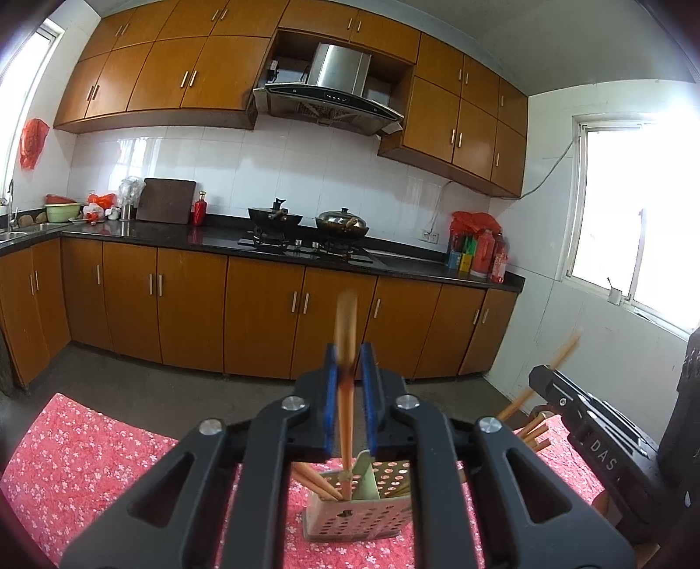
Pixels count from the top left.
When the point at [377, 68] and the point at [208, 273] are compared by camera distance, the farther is the point at [377, 68].
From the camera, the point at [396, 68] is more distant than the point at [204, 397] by 0.2 m.
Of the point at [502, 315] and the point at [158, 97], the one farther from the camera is the point at [502, 315].
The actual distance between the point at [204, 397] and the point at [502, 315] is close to 2.0 m.
